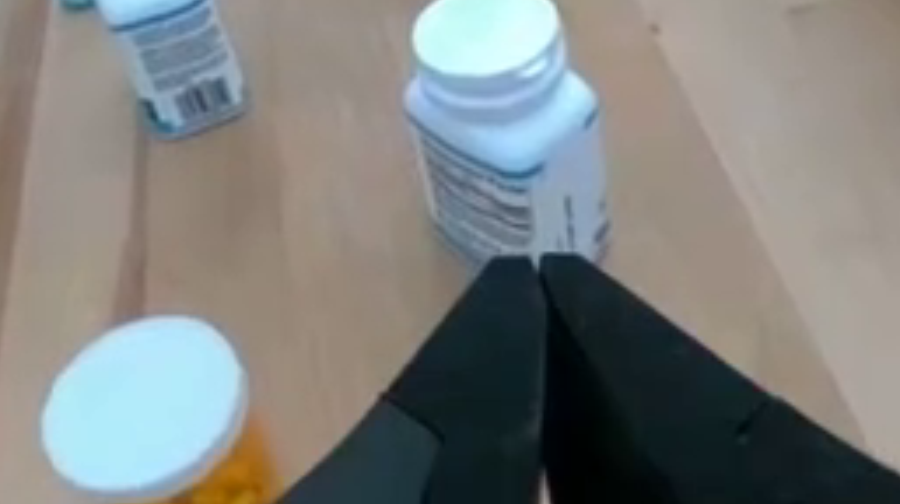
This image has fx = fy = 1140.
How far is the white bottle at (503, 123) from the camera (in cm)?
30.7
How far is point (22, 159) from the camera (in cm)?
41.9
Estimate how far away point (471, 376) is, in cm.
7.7
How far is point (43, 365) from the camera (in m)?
0.343
